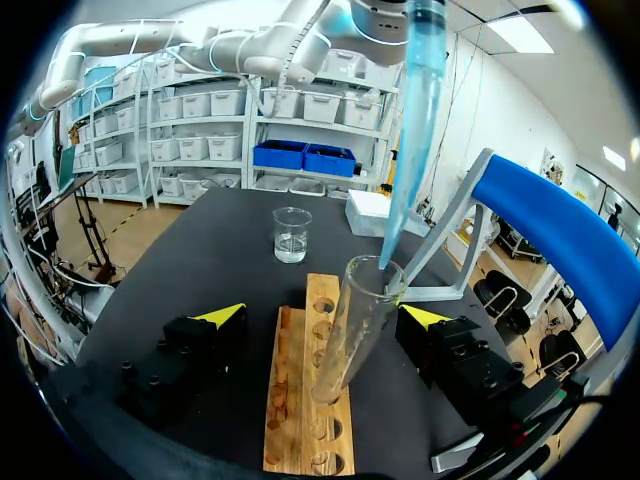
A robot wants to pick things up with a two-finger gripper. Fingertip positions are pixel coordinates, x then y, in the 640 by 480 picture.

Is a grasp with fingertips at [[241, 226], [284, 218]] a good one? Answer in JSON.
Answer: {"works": false, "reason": "slips"}

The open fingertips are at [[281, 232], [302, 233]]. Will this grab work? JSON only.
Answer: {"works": false, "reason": "too_narrow"}

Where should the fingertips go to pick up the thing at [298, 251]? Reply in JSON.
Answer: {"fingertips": [[266, 228], [315, 232]]}

